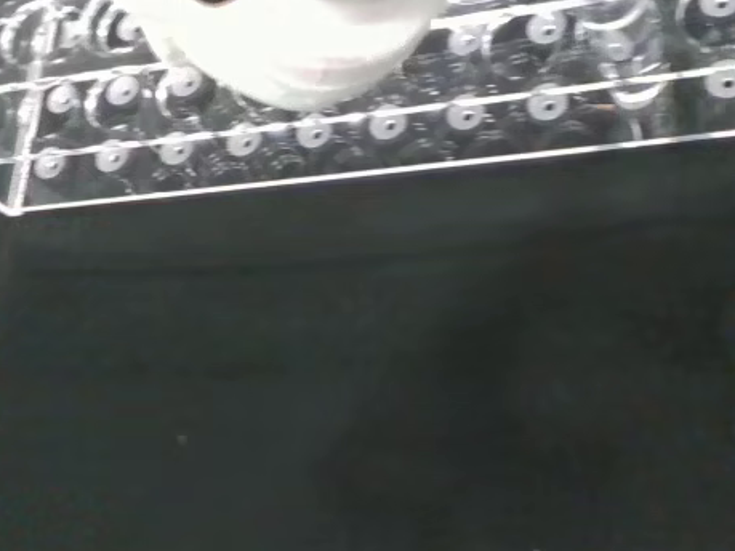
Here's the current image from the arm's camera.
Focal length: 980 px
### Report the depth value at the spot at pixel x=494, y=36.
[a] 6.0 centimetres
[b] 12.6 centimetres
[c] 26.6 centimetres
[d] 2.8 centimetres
c

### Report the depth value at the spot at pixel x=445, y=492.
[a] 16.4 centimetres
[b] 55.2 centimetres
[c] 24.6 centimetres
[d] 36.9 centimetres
c

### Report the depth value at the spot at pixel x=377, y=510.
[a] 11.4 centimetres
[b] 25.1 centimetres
b

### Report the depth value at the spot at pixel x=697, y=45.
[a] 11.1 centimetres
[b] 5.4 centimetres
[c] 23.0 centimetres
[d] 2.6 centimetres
c

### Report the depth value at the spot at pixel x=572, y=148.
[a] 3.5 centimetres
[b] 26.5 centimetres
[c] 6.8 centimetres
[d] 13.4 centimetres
b

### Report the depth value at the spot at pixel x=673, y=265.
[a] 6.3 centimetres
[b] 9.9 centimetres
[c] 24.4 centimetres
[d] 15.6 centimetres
c

